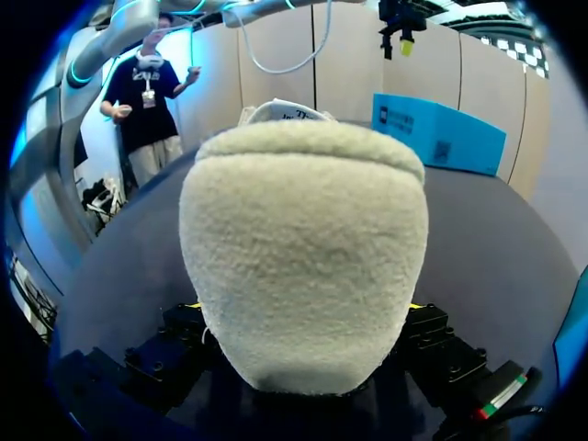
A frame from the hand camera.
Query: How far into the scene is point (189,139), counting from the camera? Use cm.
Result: 162.7 cm
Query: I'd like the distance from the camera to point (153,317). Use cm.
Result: 11.2 cm
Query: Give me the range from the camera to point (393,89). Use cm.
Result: 133.1 cm
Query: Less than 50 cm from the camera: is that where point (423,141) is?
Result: yes
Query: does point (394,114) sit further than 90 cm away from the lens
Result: no
